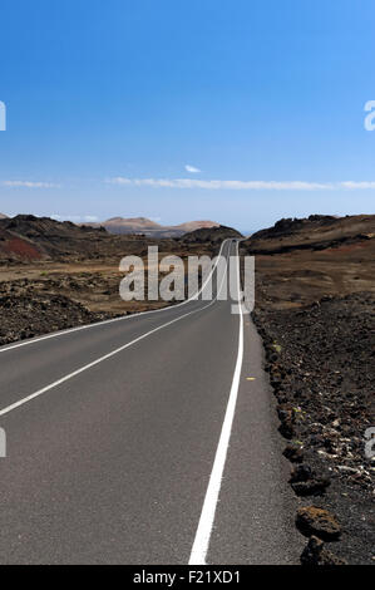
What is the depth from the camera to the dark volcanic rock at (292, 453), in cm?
715.8
